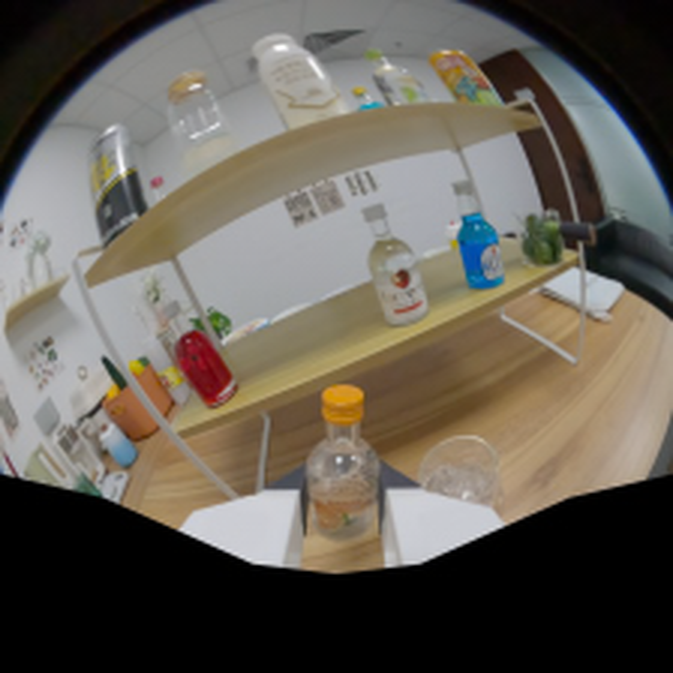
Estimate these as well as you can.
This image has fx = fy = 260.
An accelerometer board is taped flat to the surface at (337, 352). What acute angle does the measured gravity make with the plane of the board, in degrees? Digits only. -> 88
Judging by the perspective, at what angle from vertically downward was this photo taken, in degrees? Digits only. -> 67
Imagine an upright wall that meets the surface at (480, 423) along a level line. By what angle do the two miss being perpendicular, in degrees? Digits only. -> 0
